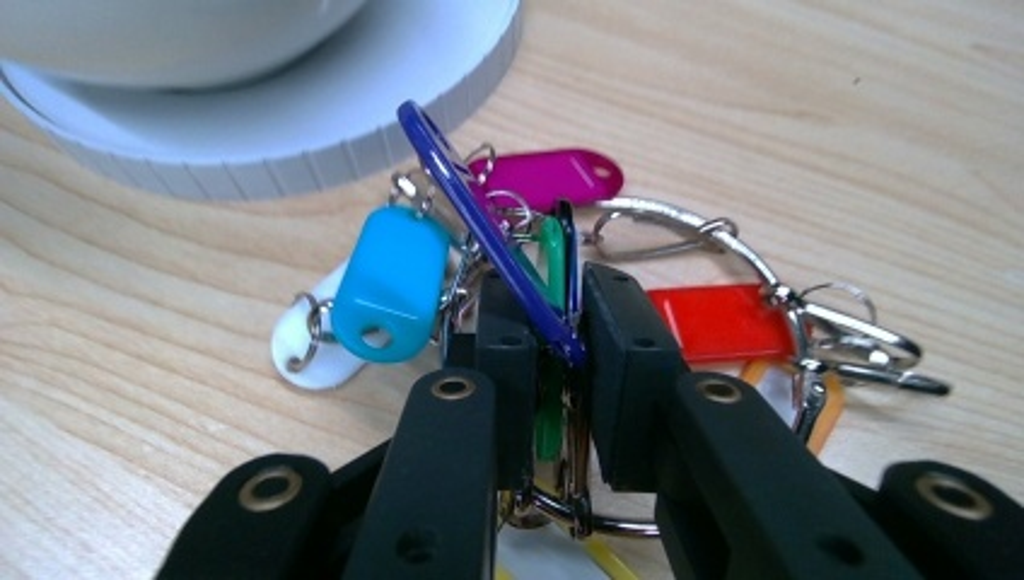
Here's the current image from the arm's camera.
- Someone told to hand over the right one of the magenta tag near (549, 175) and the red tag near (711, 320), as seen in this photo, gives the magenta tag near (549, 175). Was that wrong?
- Yes
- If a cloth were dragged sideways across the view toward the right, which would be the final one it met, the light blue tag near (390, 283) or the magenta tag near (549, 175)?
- The magenta tag
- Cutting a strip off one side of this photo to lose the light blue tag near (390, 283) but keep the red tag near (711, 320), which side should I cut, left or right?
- Left
